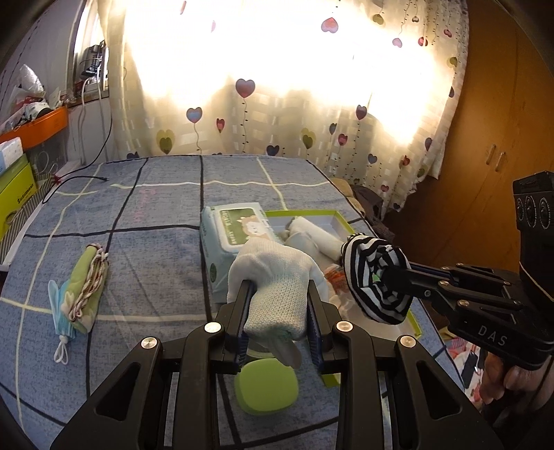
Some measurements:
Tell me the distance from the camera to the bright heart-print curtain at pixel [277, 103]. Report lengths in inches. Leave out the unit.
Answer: 22.4
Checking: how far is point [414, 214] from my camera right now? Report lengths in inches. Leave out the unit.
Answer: 35.7
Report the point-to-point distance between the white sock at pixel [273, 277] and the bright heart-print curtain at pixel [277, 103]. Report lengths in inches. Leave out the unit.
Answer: 24.6
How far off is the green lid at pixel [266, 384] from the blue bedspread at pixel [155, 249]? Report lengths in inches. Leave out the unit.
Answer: 9.8
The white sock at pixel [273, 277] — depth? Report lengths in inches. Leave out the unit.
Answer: 4.1
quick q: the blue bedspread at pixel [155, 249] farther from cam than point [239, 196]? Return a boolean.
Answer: false
